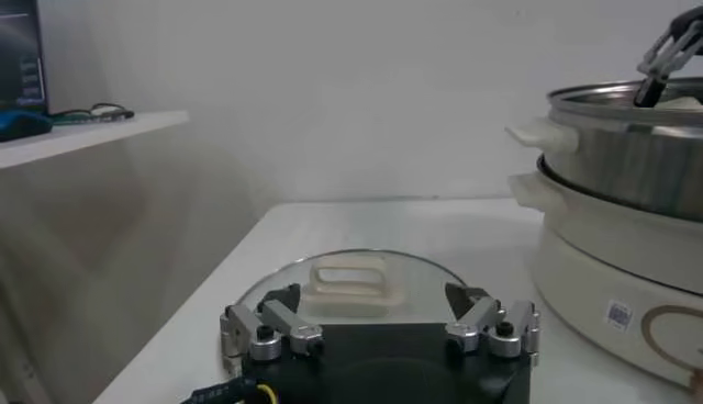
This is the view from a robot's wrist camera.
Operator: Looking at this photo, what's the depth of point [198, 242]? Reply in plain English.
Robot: Measured from the camera, point [198, 242] is 84.2 centimeters away.
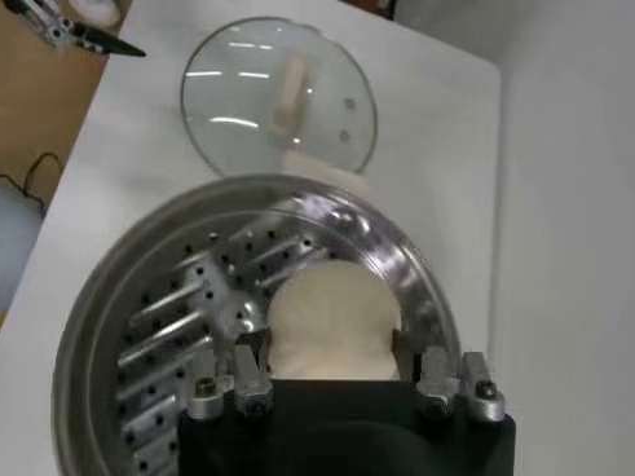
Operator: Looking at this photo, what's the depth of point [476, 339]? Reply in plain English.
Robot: Measured from the camera, point [476, 339] is 59.0 centimeters away.
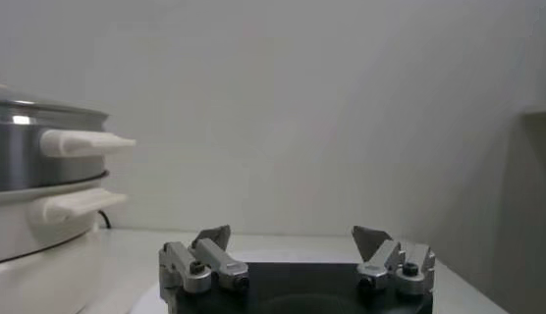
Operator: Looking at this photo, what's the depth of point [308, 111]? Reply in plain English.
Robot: Measured from the camera, point [308, 111] is 66.5 centimeters away.
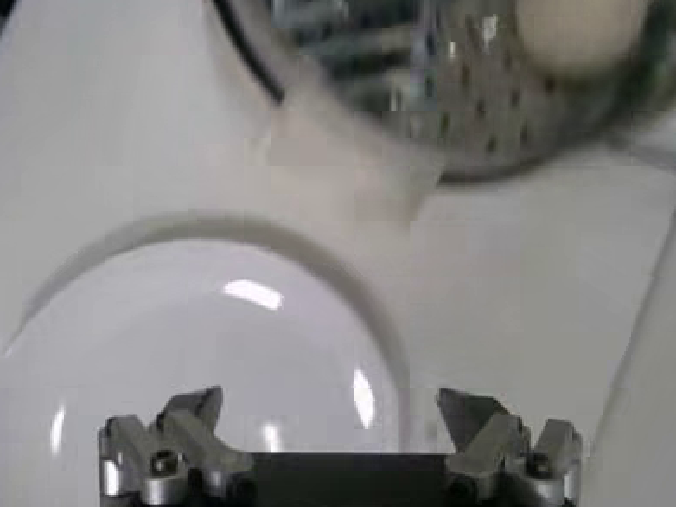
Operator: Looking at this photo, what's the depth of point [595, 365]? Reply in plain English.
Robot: Measured from the camera, point [595, 365] is 52.4 centimeters away.
